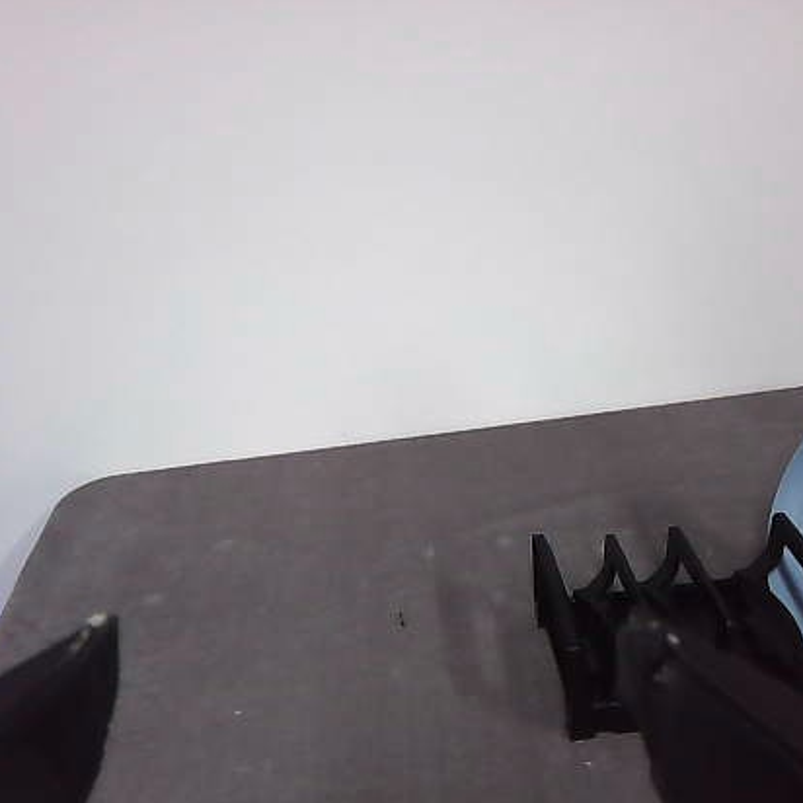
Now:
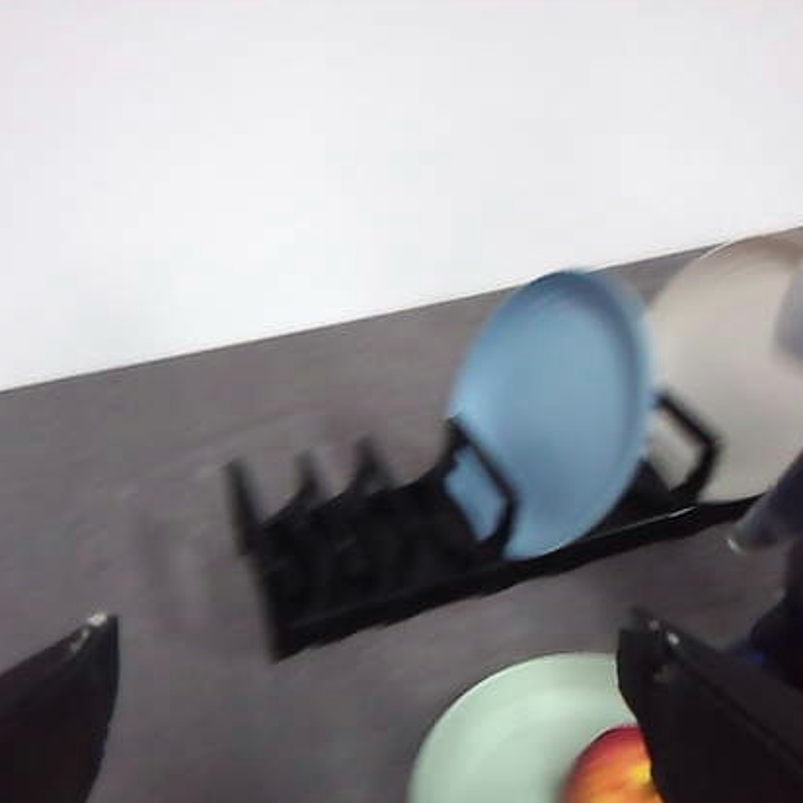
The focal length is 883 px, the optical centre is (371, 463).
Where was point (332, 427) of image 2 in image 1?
[635, 512]
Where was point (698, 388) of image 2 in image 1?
out of view
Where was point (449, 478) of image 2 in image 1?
[771, 578]
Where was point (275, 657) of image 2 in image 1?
[572, 735]
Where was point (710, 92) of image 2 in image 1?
out of view
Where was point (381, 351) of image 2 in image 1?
[690, 439]
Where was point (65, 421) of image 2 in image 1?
[378, 481]
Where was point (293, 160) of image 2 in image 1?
[618, 248]
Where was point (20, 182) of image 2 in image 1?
[367, 265]
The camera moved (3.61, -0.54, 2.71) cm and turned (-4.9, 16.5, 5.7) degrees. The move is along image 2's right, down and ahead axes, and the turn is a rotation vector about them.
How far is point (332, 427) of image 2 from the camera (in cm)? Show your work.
In image 1: (635, 512)
Lens distortion: small
Corrected for the turn = (635, 512) rotated by (4.9, -16.5, -5.7) degrees = (373, 423)
Parallax in x = 373 - 332 = 41 px
Pixels from centre = 373 - 371 = 2 px
Depth = (focal length * move right - pixels from centre * move ahead) / parallax = (883 * 3.61 - 2 * 2.71) / 41 = (3187.63 - 5.42) / 41 = 3182.21 / 41 = 77.6 cm
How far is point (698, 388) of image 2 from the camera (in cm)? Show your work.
In image 1: out of view, so can't triangulate
Depth ≈ 69.1 cm
